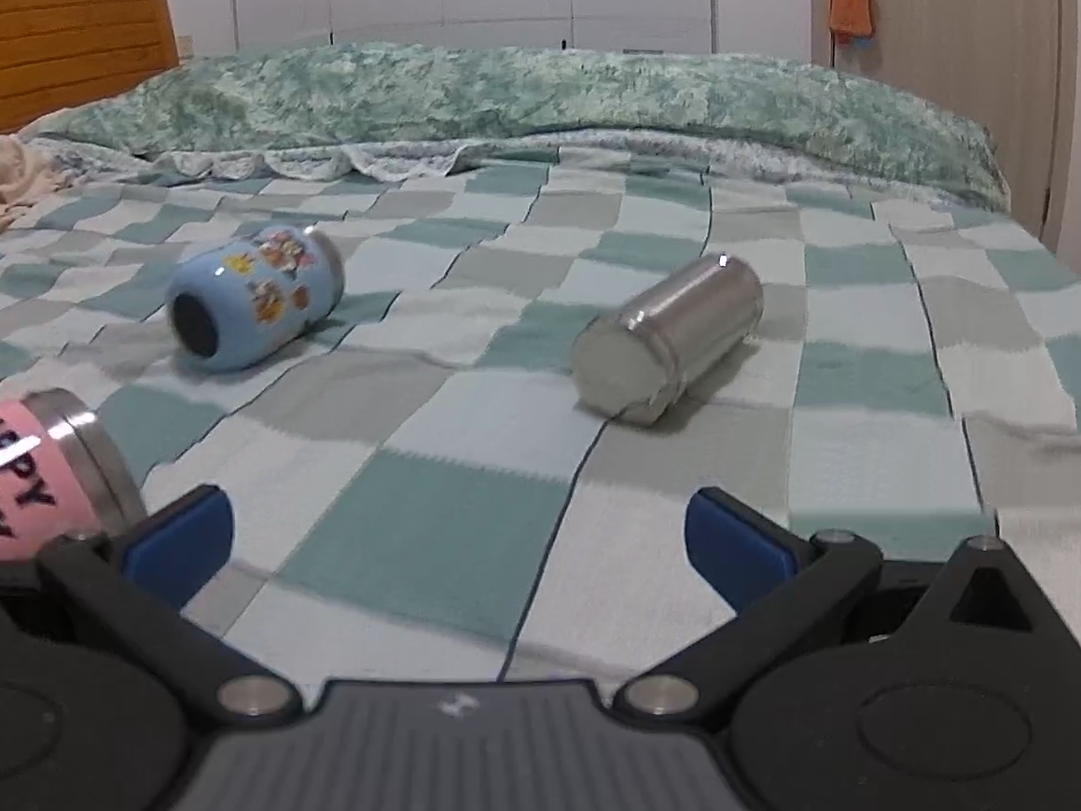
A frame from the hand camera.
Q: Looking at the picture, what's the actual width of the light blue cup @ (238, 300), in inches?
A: roughly 3.1 in
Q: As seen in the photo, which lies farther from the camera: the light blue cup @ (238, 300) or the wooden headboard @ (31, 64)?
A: the wooden headboard
